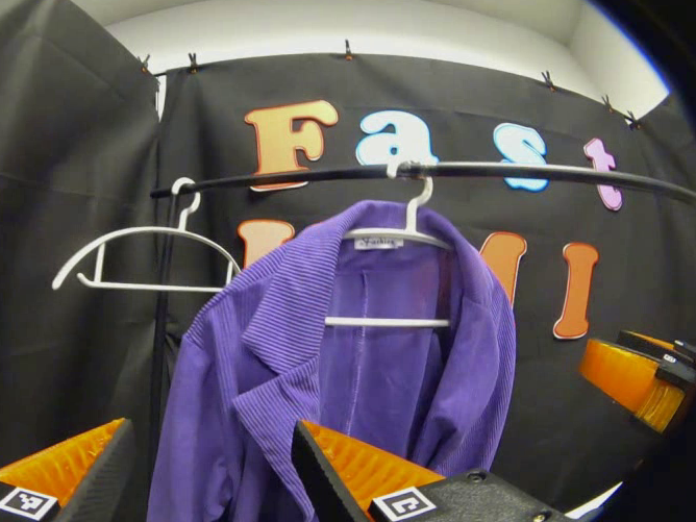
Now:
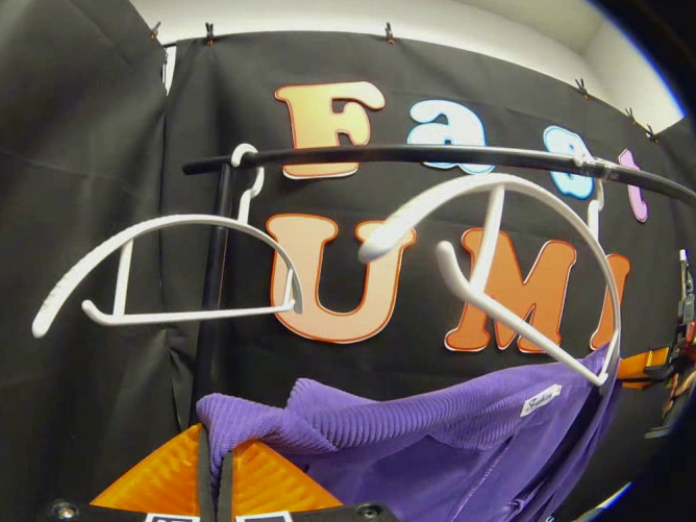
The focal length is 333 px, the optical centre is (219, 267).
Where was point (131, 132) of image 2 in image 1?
[128, 158]
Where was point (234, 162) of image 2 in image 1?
[174, 191]
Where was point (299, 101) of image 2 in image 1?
[264, 123]
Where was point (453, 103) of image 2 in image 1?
[402, 112]
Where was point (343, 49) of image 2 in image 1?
[305, 70]
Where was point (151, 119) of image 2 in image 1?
[146, 144]
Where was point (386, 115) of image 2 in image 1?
[338, 129]
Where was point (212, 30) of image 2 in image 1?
[194, 60]
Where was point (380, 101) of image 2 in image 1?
[334, 117]
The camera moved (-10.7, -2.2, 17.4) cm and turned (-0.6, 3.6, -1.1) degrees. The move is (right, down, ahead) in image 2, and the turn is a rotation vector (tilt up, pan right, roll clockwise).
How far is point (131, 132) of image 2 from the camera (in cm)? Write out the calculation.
Match in image 1: (128, 158)
Lens distortion: too large to triangulate
Estimated depth ≈ 65.2 cm
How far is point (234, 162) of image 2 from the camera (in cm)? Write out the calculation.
Match in image 1: (174, 191)
Lens distortion: too large to triangulate
Estimated depth ≈ 29.3 cm
